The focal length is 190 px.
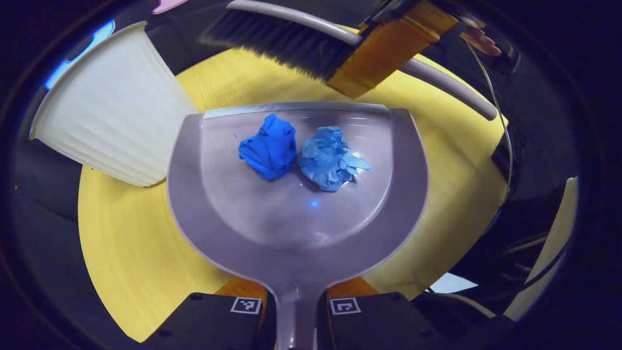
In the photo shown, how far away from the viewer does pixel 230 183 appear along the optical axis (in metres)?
0.150

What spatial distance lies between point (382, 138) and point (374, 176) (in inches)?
1.69

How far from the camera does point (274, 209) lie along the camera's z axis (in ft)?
0.486

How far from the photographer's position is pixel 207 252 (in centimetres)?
10.1

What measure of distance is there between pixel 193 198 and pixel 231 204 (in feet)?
0.106

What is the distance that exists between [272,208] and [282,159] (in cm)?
4.6

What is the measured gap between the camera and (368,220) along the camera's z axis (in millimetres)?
148

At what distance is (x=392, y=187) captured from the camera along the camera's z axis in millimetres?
156

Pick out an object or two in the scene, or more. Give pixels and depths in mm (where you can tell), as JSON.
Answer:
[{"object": "shallow lilac plastic dustpan", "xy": [296, 211], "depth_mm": 149}, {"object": "paler blue ball", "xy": [329, 157], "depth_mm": 151}, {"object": "small lilac plastic broom", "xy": [296, 39]}, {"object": "yellow wood-grain tabletop", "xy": [119, 252]}, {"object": "ribbed white plastic garbage bin", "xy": [107, 122]}, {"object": "dark blue ball", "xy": [268, 148], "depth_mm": 145}]

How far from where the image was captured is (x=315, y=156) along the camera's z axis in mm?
150

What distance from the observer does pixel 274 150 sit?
0.476 ft

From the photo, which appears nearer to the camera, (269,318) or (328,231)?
(269,318)

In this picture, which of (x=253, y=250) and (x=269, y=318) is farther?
(x=253, y=250)

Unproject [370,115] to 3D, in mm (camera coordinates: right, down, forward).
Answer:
(59, -66, 170)

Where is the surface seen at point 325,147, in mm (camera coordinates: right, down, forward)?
(12, -25, 152)

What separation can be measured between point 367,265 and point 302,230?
6.1cm

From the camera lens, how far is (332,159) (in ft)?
0.497
